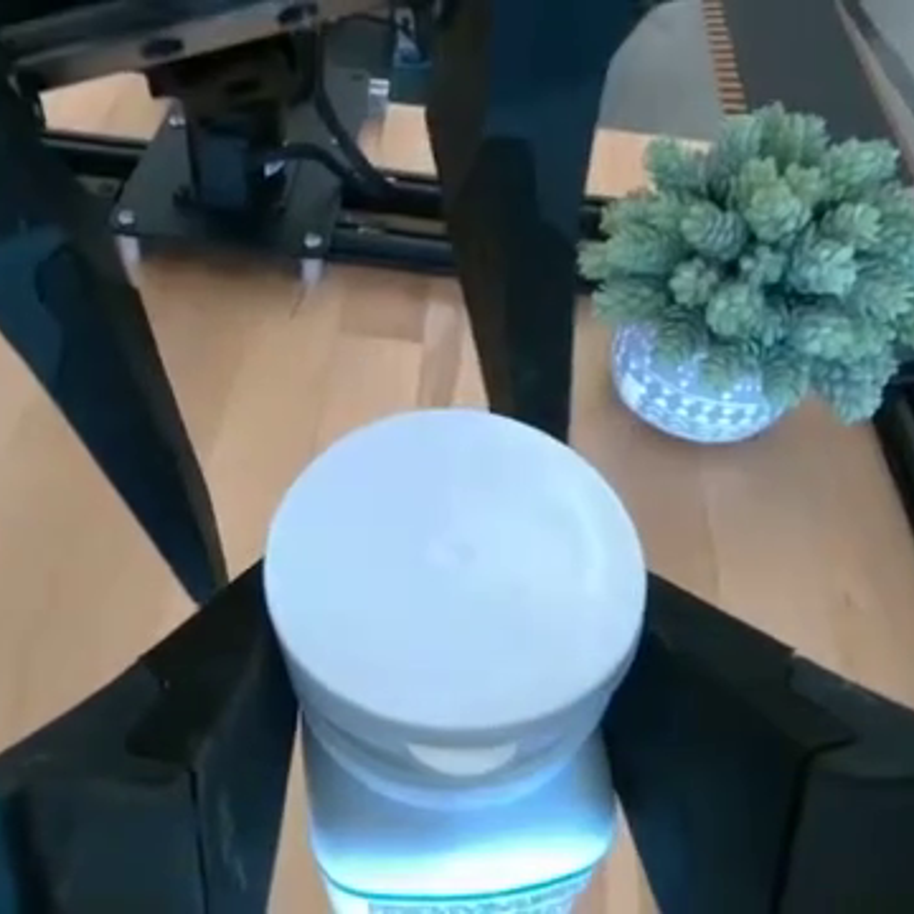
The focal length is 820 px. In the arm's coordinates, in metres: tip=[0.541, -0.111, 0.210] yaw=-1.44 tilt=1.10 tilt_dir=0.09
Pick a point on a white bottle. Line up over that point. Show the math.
White bottle: pixel (455, 663)
Where the gripper would land: (444, 599)
Gap right in the picture ≈ -0.004 m
Gap up in the picture ≈ -0.023 m
Picture right, in the arm's axes = (cos(yaw), sin(yaw)) = (cos(-1.44), sin(-1.44)) = (0.130, -0.991)
Picture up, in the arm's axes = (-sin(yaw), cos(yaw)) = (0.991, 0.130)
Move = gap right × picture right + gap up × picture up = -0.004 × (0.130, -0.991) + (-0.023) × (0.991, 0.130) = (-0.023, 0.001) m
Target = tip + move = (0.541, -0.111) + (-0.023, 0.001) = (0.518, -0.110) m
Distance to move = √((-0.023)² + 0.001²) = 0.023 m
Lined up already (within 0.02 m)? 0.023 ≥ 0.02, so no
